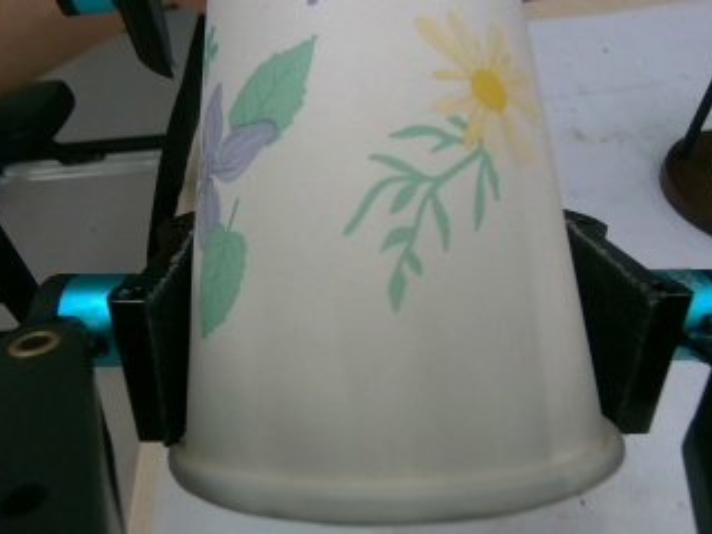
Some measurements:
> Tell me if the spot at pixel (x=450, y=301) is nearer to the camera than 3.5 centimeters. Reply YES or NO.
NO.
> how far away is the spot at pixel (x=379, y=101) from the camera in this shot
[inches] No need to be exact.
It's about 3 inches away.
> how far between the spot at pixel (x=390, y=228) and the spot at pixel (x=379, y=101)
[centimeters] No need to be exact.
Looks like 2 centimeters.
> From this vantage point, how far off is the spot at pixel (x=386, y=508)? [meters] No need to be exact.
The depth is 0.06 meters.
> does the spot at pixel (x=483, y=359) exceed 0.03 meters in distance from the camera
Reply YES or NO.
YES.
